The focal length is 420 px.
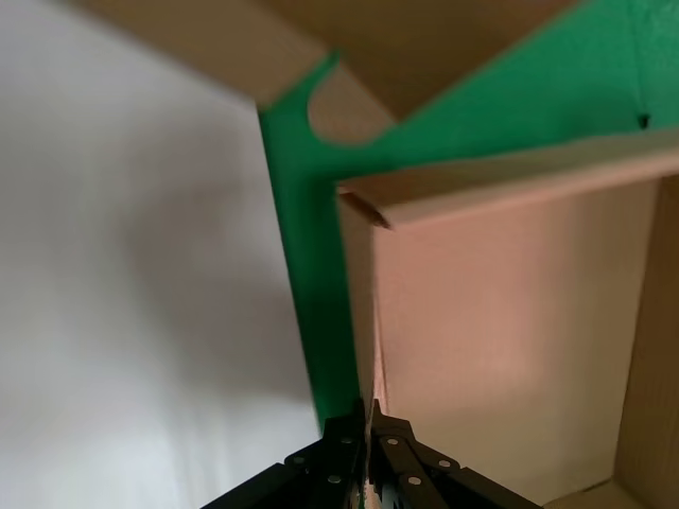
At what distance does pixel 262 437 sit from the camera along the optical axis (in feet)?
0.75

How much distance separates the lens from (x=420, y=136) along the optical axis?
10.35 inches

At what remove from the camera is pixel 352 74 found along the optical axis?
21.7 centimetres

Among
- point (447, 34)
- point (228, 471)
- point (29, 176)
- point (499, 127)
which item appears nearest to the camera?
point (447, 34)

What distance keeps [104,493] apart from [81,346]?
2.91 inches

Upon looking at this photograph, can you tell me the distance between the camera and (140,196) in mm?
206

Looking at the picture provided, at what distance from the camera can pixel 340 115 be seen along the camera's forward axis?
0.23 m

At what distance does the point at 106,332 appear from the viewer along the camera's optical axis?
20.1cm

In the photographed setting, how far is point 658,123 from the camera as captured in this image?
13.62 inches

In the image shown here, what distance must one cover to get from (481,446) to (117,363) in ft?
0.73

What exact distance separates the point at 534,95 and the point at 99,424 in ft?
1.12

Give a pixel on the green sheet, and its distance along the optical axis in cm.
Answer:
[308, 317], 23.8 cm

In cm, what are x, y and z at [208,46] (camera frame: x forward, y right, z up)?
(20.3, -6.6, 10.4)

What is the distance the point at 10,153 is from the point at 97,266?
62mm

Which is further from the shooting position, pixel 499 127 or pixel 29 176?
pixel 499 127

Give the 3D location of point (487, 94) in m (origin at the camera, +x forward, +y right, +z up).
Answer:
(0.284, 0.100, 0.111)

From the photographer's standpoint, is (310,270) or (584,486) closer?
(310,270)

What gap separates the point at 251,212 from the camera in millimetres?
225
